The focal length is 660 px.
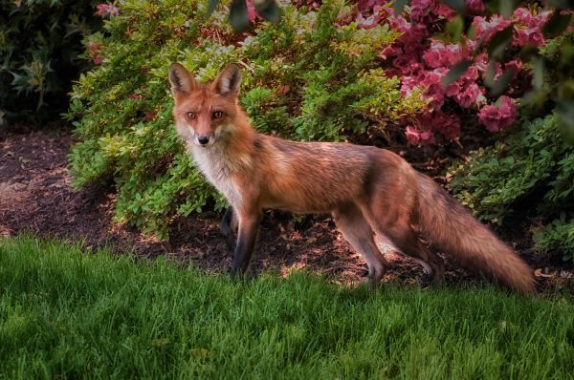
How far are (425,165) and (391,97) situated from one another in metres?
0.92

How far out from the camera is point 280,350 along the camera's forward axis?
10.1ft

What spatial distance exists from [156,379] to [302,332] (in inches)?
30.9

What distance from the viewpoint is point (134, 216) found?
570cm

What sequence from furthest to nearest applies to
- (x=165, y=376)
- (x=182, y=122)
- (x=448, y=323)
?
1. (x=182, y=122)
2. (x=448, y=323)
3. (x=165, y=376)

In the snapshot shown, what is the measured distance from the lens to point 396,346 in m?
3.21

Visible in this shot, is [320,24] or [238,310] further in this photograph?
[320,24]

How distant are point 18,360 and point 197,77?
301cm

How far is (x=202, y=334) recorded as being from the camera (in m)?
3.22

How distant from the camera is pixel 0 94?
8656mm

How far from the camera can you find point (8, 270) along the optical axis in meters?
4.04

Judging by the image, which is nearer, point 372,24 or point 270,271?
point 270,271

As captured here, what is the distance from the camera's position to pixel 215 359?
3021mm

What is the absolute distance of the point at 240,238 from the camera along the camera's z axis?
4.42m

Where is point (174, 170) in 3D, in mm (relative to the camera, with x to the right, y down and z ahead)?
(-934, -163, 5449)

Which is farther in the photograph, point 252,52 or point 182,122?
point 252,52

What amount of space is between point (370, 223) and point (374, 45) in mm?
1686

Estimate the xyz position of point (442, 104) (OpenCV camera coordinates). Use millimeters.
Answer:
(1315, -724, 5547)

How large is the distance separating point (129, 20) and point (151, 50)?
1.20 feet

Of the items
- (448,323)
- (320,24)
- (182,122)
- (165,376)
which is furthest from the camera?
(320,24)

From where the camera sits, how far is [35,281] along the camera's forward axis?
13.0ft

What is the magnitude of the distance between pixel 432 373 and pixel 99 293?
1.94 m

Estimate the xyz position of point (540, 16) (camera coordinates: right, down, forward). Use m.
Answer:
(1.95, -1.34, 5.05)
